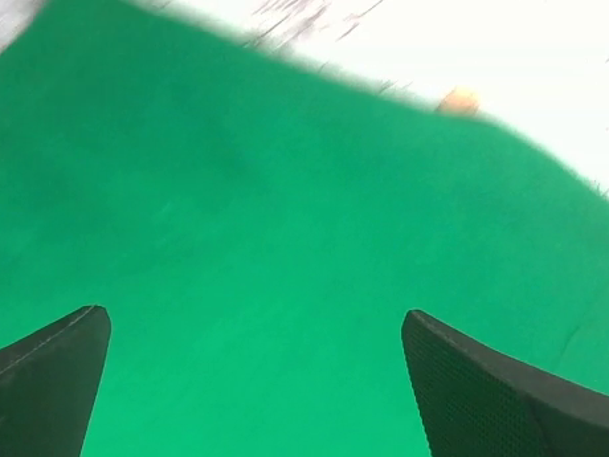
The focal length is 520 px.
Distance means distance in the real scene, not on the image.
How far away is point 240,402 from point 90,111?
16.6 centimetres

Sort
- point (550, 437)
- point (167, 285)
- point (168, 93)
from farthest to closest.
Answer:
point (167, 285), point (168, 93), point (550, 437)

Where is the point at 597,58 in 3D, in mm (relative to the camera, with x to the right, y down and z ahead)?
(136, -79, 258)

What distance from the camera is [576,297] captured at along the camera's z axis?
12.62 inches

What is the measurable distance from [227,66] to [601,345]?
0.298 meters

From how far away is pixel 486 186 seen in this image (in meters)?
0.266

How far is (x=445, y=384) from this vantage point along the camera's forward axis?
0.382 feet

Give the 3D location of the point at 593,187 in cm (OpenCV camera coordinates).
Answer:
(15.3, -2.1, 29.0)

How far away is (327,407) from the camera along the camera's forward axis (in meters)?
0.295

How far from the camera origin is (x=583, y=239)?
0.302 m

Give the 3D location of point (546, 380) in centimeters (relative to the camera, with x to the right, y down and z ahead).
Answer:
(4.3, 2.7, 9.5)

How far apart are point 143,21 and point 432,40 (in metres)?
0.119

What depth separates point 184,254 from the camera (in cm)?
22.9

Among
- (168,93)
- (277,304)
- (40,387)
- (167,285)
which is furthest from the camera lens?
(277,304)

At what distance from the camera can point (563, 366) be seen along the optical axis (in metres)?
0.344

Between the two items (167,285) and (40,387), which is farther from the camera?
(167,285)

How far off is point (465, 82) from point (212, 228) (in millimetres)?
130

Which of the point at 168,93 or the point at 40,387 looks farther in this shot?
the point at 168,93

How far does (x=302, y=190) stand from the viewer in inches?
9.27

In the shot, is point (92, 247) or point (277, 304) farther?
point (277, 304)

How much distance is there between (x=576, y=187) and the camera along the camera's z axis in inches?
11.23

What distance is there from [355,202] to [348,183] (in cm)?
1.0

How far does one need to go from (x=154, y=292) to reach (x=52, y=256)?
0.047 metres
